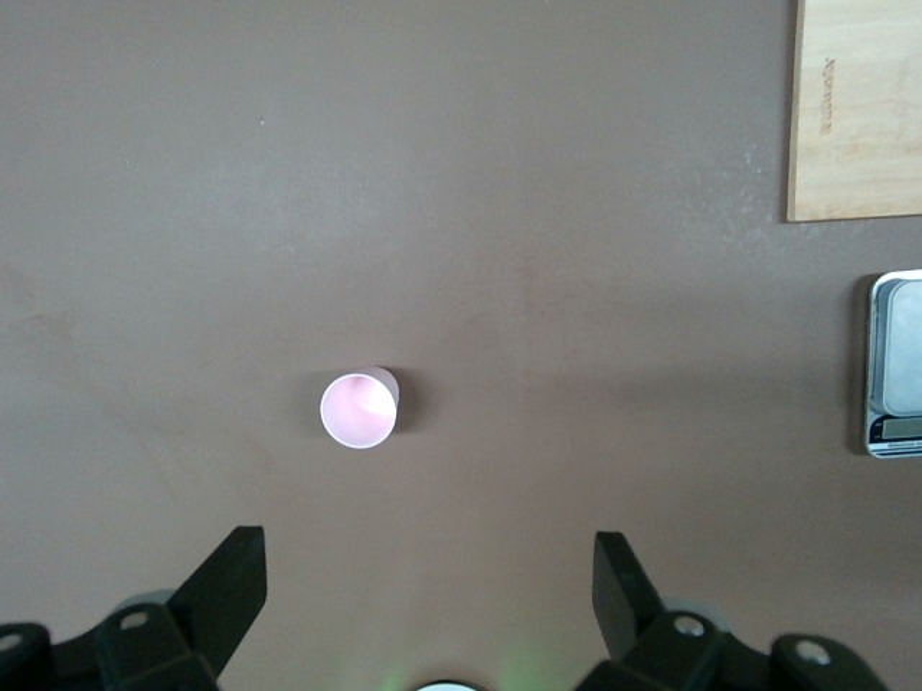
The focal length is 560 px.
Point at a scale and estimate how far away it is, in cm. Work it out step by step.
Position in the image: (895, 323)
Endpoints: (893, 272), (893, 457)
Apparent span = 457 - 272 = 185 px
Physical span: about 20.3 cm
Depth = focal length * physical span / apparent span = 560 * 20.3 / 185 = 61.4 cm
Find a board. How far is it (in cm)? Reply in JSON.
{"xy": [856, 118], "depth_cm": 55.2}
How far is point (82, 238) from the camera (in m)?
0.616
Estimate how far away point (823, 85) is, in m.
0.548
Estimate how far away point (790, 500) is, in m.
0.646
